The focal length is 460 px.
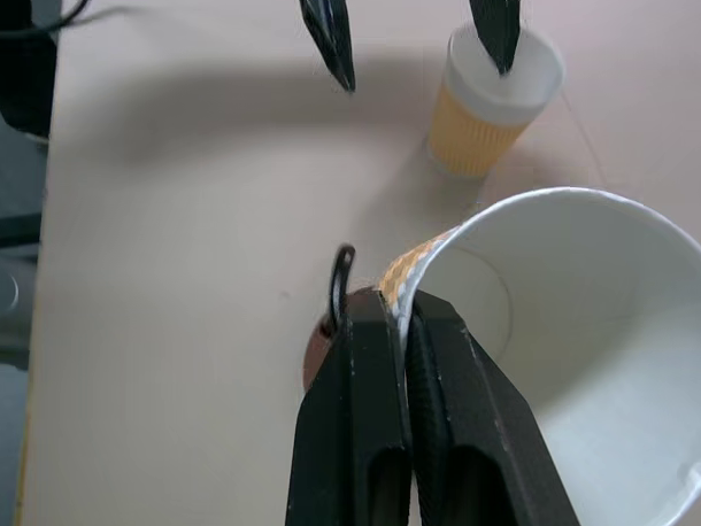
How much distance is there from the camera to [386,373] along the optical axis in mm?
66

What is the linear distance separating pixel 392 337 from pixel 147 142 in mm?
291

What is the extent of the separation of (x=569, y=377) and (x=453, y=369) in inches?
3.09

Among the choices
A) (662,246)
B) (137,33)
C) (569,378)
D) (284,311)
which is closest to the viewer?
(662,246)

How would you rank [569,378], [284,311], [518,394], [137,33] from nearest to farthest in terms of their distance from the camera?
[518,394] → [569,378] → [284,311] → [137,33]

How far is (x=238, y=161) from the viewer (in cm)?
31.0

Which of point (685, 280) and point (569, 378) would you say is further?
point (569, 378)

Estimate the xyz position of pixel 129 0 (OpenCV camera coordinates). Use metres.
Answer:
(-0.178, -0.211, 0.356)

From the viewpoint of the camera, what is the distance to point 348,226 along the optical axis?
30.2 cm

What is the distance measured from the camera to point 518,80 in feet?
0.88

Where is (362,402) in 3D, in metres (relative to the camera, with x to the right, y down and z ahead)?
(0.002, 0.019, 0.062)

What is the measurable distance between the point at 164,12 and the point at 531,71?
11.21 inches

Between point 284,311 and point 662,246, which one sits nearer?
point 662,246

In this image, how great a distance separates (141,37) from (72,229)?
16.8cm

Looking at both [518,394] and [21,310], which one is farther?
[21,310]

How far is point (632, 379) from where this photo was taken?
4.34 inches

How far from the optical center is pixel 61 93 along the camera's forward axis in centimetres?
31.3

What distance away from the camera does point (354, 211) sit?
30.7cm

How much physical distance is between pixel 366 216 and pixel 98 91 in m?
0.21

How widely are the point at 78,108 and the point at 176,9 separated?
11.9cm

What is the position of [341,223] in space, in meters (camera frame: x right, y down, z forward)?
(-0.006, -0.026, 0.302)

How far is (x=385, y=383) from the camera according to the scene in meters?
0.06

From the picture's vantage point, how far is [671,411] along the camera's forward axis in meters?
0.10
